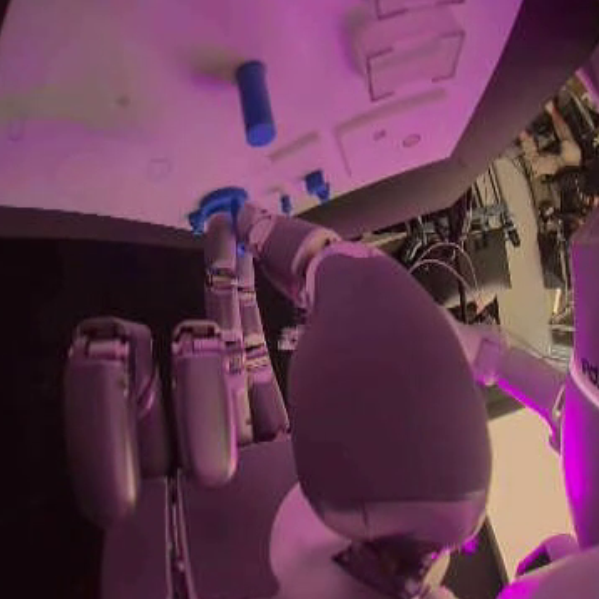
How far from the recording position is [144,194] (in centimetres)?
18.6

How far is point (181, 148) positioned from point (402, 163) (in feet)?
0.905

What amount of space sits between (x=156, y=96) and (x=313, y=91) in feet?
0.357

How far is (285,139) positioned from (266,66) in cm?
7.6

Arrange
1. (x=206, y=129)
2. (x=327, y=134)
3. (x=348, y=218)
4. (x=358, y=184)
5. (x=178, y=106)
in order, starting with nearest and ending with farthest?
(x=178, y=106) → (x=206, y=129) → (x=327, y=134) → (x=358, y=184) → (x=348, y=218)

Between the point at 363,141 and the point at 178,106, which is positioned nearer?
the point at 178,106

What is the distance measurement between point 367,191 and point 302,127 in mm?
225

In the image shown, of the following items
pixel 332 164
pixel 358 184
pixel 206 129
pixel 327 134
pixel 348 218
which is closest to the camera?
pixel 206 129

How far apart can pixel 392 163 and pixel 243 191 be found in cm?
19.8

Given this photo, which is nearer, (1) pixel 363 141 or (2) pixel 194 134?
(2) pixel 194 134

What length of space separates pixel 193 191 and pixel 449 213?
0.809 meters

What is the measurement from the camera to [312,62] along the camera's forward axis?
4.61 inches

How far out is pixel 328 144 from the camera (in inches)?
8.24

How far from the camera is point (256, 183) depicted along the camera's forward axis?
247 mm

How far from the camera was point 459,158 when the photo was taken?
0.297 meters

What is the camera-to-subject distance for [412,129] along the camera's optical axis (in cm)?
20.4

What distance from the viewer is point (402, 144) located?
22.8 cm

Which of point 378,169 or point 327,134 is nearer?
point 327,134

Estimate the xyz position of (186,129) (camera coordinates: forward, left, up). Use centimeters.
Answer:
(13.8, 8.3, 10.2)

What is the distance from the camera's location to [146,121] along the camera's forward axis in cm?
11.4

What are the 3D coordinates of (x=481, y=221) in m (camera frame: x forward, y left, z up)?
(1.200, -1.218, 0.423)

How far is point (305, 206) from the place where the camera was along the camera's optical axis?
0.353 metres

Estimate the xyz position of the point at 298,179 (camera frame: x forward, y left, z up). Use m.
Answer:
(0.262, 0.001, 0.118)
